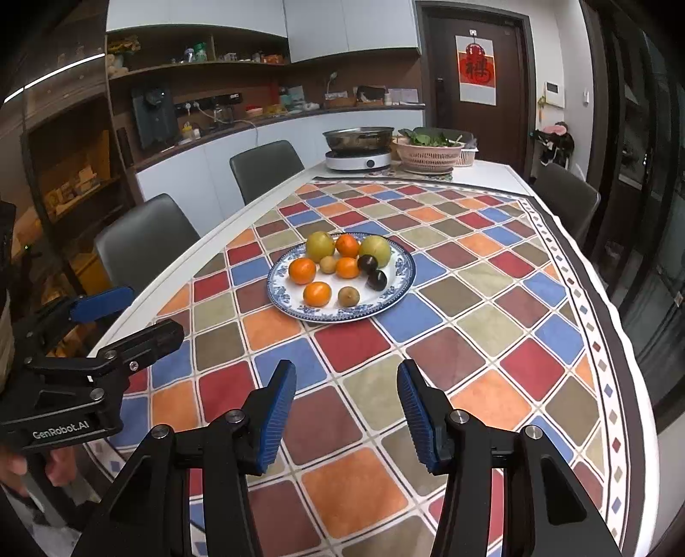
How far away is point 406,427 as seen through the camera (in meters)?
0.21

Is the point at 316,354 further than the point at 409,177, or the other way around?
the point at 409,177

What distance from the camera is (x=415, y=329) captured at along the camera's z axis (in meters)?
0.30

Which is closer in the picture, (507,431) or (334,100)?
(507,431)

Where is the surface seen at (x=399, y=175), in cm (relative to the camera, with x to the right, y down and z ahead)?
(17.6, -39.5, 79.9)

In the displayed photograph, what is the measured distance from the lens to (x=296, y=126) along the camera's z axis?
1.61 metres

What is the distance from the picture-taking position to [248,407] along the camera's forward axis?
0.09 metres

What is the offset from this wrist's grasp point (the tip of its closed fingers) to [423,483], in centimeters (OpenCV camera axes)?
(6.2, 11.7, 4.0)

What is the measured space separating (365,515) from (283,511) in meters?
0.07

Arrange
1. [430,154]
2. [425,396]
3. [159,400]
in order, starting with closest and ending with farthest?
[425,396]
[159,400]
[430,154]

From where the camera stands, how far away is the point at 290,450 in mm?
204

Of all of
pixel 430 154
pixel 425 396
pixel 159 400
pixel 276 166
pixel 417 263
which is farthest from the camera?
pixel 276 166

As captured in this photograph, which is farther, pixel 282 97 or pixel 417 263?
pixel 282 97

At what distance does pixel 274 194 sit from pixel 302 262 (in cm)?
49.6

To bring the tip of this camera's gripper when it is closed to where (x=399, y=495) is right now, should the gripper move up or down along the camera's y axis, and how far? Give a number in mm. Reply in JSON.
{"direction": "down", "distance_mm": 124}

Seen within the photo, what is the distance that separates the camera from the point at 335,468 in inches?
7.43

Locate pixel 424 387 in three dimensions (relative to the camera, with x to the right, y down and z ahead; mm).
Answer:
(30, 36, 96)

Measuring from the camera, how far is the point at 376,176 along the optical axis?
797 mm

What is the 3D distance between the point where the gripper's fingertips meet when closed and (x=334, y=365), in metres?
0.15

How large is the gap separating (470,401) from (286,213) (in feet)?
1.86

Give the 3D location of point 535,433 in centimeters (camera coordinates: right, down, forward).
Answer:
(6.3, 4.6, 6.2)

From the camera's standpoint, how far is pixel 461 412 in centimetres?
7.8

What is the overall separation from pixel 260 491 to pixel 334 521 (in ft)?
0.23

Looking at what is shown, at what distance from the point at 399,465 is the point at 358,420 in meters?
0.06

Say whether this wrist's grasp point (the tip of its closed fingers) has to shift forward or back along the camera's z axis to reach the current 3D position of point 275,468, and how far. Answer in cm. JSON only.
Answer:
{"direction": "forward", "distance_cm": 6.1}

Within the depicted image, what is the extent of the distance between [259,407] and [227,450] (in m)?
0.03

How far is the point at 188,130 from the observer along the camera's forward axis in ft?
3.74
